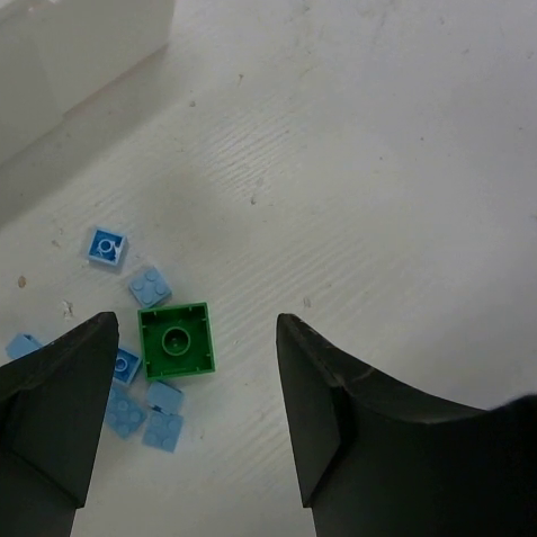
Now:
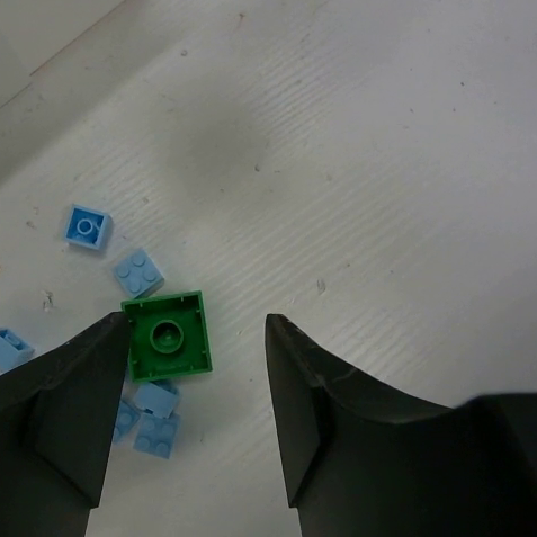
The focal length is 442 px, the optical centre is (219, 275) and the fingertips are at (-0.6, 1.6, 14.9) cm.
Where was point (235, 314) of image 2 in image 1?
[233, 325]
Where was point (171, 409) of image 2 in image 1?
[178, 406]
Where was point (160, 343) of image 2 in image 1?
[170, 347]
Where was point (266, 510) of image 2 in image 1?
[258, 505]
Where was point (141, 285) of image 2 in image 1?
[153, 297]
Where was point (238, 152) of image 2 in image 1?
[236, 188]
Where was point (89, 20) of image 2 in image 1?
[115, 74]
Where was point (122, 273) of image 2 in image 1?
[136, 286]
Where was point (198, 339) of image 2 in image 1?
[203, 344]
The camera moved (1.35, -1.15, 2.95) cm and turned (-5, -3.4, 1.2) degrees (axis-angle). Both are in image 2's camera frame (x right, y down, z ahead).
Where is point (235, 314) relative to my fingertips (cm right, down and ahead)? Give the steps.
Same point in image 1: (233, 325)
Lens distortion: small
Corrected for the turn = (233, 325) rotated by (5, 3.4, -1.2) degrees = (260, 286)
Disparity in y = 286 - 314 = -28 px
Pixels from centre = 286 - 275 = 11 px
Depth = (focal length · move down - pixels from centre · move ahead) / disparity = (442 · (-1.15) - 11 · 2.95) / (-28) = (-508.3 - 32.45) / (-28) = -540.75 / (-28) = 19.3 cm
Right of the camera = (x - centre x) · depth / focal length = (235 - 219) · 19.3 / 442 = 0.7 cm
Down from the camera = (y - centre y) · depth / focal length = (314 - 275) · 19.3 / 442 = 1.7 cm
From the fingertips = (right, down, depth) - fingertips = (0.7, 1.7, 19.3) - (-0.6, 1.6, 14.9) = (1.3, 0.1, 4.4) cm
Is that point where the fingertips would close? no
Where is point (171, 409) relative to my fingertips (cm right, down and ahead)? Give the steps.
Same point in image 1: (178, 406)
Lens distortion: small
Corrected for the turn = (178, 406) rotated by (5, 3.4, -1.2) degrees = (207, 365)
Disparity in y = 365 - 409 = -44 px
Pixels from centre = 365 - 275 = 90 px
Depth = (focal length · move down - pixels from centre · move ahead) / disparity = (442 · (-1.15) - 90 · 2.95) / (-44) = (-508.3 - 265.5) / (-44) = -773.8 / (-44) = 17.6 cm
Right of the camera = (x - centre x) · depth / focal length = (171 - 219) · 17.6 / 442 = -1.9 cm
Down from the camera = (y - centre y) · depth / focal length = (409 - 275) · 17.6 / 442 = 5.3 cm
From the fingertips = (right, down, depth) - fingertips = (-1.9, 5.3, 17.6) - (-0.6, 1.6, 14.9) = (-1.3, 3.7, 2.7) cm
Is that point where the fingertips would close? no
